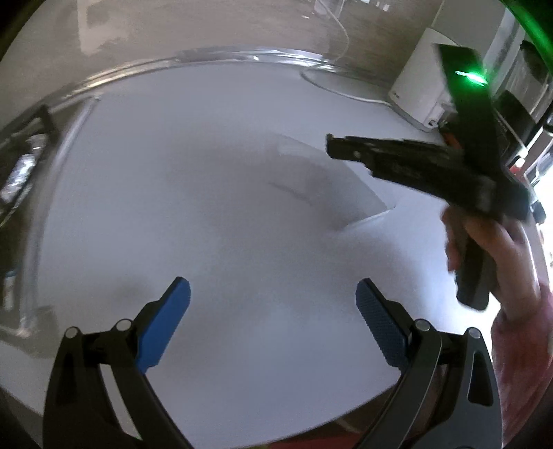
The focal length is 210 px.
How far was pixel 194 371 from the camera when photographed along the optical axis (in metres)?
0.115

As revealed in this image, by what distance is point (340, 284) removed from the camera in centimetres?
16.6

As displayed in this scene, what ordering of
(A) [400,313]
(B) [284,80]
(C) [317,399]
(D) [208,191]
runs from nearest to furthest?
(A) [400,313] → (C) [317,399] → (D) [208,191] → (B) [284,80]

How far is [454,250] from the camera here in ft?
0.393

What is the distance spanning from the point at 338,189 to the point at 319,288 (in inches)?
4.32

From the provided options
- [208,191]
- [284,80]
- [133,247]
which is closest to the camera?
[133,247]

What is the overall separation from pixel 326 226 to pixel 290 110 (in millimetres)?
195

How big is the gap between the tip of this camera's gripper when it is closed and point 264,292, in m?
0.028

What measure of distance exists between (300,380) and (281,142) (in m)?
0.239

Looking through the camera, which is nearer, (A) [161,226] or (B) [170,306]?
(B) [170,306]

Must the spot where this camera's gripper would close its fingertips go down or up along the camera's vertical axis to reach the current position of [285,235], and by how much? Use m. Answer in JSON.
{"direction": "up", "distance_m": 0.026}

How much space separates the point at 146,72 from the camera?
11.95 inches

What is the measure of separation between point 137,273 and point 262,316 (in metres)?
0.103

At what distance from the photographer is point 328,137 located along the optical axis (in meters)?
0.181

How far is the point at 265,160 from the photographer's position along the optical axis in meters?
0.219

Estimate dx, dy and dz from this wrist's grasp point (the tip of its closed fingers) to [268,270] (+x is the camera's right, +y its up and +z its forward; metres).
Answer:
(-0.003, 0.000, 0.032)

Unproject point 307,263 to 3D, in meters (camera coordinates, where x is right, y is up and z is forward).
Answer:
(0.029, -0.031, 0.170)

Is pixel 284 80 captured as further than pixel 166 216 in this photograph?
Yes

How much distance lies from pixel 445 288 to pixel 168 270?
0.948 feet

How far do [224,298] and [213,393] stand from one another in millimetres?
74

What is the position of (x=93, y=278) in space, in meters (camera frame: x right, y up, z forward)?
(-0.151, -0.045, 0.128)

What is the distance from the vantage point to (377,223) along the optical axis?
20.5 centimetres

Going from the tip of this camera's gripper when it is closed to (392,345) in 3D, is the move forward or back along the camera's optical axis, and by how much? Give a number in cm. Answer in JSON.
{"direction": "back", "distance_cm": 6.4}

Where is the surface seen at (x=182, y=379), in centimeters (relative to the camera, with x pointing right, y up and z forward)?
(-6.3, -10.8, 11.0)

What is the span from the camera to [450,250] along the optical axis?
123 millimetres

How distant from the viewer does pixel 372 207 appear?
0.702 feet

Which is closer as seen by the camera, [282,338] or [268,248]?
[282,338]
